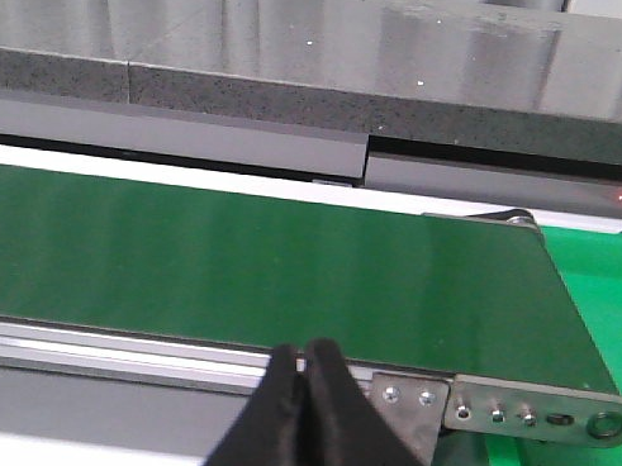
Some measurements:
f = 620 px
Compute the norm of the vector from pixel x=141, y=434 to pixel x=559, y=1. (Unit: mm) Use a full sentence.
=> Pixel x=559, y=1 lies at a distance from pixel x=141, y=434 of about 1053 mm.
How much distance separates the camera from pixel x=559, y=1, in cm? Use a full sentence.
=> The distance between the lens and pixel x=559, y=1 is 108.8 cm.
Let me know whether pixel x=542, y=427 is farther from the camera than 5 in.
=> Yep.
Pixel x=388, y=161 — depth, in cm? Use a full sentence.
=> From the lens, pixel x=388, y=161 is about 59.8 cm away.
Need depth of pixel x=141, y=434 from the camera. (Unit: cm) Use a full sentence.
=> The z-distance from the camera to pixel x=141, y=434 is 32.0 cm.
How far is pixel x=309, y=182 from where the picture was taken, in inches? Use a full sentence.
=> The distance from the camera to pixel x=309, y=182 is 24.1 in.
